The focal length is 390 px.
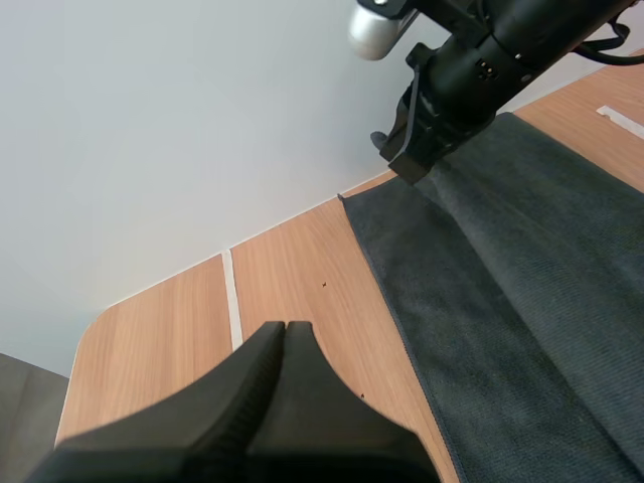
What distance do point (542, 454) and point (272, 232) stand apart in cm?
34.1

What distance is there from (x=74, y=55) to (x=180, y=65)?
77 mm

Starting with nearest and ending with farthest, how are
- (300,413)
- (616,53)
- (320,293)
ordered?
(300,413) → (320,293) → (616,53)

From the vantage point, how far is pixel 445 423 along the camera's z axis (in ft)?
0.90

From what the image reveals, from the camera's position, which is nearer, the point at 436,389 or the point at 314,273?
the point at 436,389

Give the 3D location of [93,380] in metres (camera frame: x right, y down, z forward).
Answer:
(-0.266, 0.160, 0.437)

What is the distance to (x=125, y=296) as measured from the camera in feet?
1.65

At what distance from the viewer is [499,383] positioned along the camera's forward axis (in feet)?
0.91

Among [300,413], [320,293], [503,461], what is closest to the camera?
[300,413]

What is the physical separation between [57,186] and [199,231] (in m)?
0.15

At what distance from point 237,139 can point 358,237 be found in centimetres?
16.0

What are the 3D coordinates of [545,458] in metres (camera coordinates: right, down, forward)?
(0.135, 0.136, 0.241)

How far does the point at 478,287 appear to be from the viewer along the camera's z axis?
32.7 centimetres

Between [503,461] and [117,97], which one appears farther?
[117,97]

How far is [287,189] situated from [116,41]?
0.21m

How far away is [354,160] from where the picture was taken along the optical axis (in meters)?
0.45

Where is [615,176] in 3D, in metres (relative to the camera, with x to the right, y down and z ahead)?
(0.260, -0.057, 0.351)

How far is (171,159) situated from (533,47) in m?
0.32

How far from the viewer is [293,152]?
41.7cm

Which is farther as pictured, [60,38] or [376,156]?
[376,156]

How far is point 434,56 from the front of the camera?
0.23 meters

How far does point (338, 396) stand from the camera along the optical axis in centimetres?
7.2

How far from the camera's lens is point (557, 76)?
437 millimetres
